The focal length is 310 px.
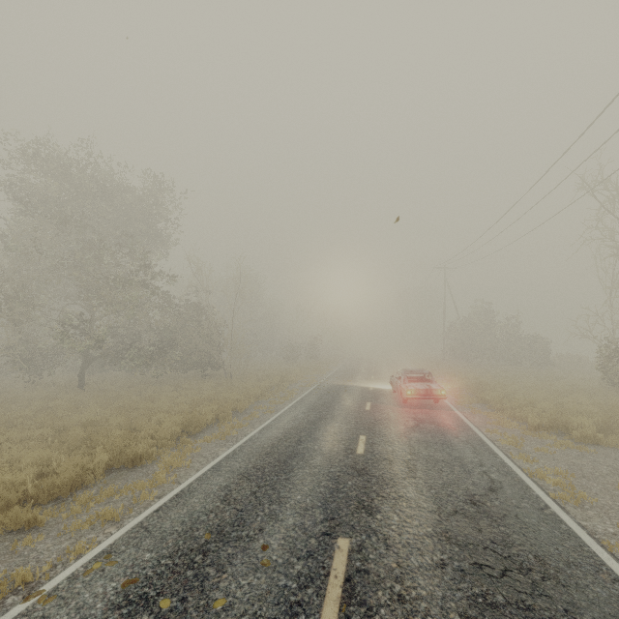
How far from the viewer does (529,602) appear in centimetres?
356

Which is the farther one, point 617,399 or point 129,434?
point 617,399

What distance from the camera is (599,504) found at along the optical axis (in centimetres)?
603

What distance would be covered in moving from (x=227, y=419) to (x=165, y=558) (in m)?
8.17

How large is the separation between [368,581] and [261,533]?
179cm

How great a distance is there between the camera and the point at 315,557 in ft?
14.0

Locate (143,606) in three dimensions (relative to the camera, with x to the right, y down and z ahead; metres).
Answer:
(-1.91, 3.42, 3.56)

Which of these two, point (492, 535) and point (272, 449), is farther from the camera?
point (272, 449)

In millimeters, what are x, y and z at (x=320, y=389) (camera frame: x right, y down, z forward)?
(666, 4778, 18531)

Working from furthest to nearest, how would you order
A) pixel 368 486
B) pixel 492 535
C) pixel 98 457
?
pixel 98 457, pixel 368 486, pixel 492 535

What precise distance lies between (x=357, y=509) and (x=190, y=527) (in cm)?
282

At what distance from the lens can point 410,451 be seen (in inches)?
323

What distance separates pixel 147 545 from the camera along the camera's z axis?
469 centimetres

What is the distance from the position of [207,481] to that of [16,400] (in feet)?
49.6

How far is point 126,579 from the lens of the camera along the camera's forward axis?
4.00m

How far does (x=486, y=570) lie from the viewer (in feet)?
13.2

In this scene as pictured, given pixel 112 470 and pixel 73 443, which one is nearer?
pixel 112 470

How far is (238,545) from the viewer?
4.57 m

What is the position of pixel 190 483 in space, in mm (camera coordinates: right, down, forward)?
(-2617, 3804, 6781)

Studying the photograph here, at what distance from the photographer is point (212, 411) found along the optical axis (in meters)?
13.2

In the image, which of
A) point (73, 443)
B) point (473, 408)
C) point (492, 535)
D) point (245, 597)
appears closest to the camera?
point (245, 597)

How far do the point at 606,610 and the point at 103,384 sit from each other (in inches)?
951
